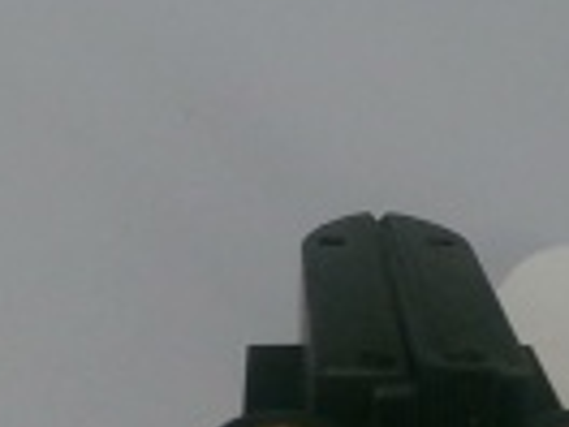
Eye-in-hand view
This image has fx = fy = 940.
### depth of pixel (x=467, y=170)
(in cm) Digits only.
21.8

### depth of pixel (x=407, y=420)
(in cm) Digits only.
7.5

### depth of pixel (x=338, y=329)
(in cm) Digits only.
8.3

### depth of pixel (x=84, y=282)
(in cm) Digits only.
20.3

